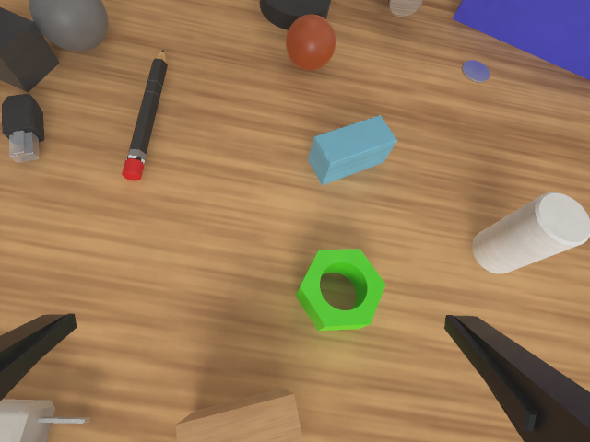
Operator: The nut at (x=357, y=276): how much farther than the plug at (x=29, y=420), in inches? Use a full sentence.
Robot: Behind the plug at (x=29, y=420), at a greater camera distance, sits the nut at (x=357, y=276), by 1.9 inches.
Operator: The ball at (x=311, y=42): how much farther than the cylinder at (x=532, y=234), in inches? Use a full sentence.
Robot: Behind the cylinder at (x=532, y=234), at a greater camera distance, sits the ball at (x=311, y=42), by 2.3 inches.
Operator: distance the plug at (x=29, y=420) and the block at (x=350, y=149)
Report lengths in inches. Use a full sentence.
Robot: The plug at (x=29, y=420) and the block at (x=350, y=149) are 7.6 inches apart.
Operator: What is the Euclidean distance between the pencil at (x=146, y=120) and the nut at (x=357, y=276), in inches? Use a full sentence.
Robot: The direct distance between the pencil at (x=146, y=120) and the nut at (x=357, y=276) works out to 6.1 inches.
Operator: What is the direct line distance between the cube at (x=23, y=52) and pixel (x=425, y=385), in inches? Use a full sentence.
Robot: Between the cube at (x=23, y=52) and pixel (x=425, y=385), the distance is 11.7 inches.
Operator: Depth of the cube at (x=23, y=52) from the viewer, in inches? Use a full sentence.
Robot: The cube at (x=23, y=52) has a depth from the camera of 8.1 inches.
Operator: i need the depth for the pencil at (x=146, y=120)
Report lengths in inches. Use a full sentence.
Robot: The camera is separated from the pencil at (x=146, y=120) by 8.3 inches.
